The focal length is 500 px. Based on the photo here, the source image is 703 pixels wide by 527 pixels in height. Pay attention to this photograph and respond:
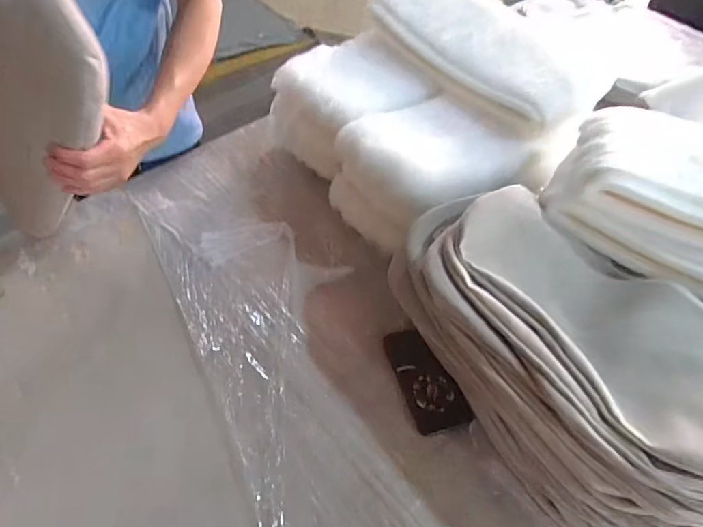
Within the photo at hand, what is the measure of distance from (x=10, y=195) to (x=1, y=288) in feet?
0.495

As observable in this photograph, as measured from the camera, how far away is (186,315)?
0.768 m

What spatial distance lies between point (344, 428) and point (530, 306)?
0.292 meters

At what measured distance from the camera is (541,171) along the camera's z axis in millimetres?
859

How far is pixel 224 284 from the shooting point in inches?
32.05

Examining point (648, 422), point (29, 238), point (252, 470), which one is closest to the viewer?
point (648, 422)

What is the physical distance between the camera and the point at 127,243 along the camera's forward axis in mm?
856

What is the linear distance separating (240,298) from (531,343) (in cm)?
44.8

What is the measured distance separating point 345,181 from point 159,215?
34.6 cm

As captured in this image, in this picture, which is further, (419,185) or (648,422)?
(419,185)

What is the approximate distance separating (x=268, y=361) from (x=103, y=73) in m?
0.428

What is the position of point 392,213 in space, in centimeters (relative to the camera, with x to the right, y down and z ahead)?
(6.2, -7.5, 78.4)

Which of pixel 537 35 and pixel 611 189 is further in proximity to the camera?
pixel 537 35

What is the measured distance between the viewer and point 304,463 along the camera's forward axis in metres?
0.641

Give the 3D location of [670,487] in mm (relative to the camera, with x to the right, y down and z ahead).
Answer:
(319, 226, 500)

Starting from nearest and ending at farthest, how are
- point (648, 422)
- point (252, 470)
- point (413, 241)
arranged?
point (648, 422) < point (252, 470) < point (413, 241)

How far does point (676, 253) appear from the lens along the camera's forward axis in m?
0.708

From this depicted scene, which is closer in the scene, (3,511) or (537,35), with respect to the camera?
(3,511)

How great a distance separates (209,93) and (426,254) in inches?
87.94

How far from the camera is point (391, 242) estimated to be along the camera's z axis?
2.623ft

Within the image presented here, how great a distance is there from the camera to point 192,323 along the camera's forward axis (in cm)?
75.9

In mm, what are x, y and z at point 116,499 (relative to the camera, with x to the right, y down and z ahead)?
(-299, 301, 593)

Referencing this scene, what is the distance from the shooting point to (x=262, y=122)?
3.564 feet
